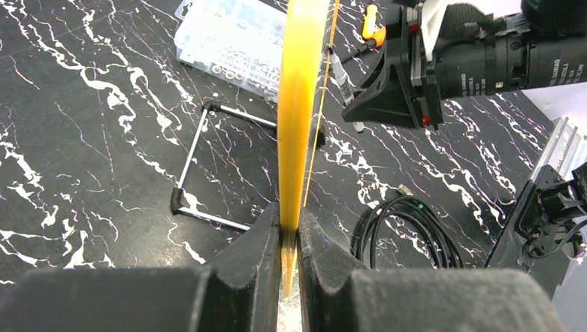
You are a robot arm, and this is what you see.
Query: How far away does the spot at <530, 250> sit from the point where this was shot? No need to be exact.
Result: The camera is 21 in from the spot at <530, 250>.
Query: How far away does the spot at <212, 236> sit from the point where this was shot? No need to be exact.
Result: The camera is 14 in from the spot at <212, 236>.
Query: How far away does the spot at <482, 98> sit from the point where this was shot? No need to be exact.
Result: The camera is 26 in from the spot at <482, 98>.
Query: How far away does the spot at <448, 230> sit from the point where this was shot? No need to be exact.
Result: The camera is 19 in from the spot at <448, 230>.
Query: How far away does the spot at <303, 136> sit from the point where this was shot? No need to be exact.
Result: The camera is 3 in from the spot at <303, 136>.
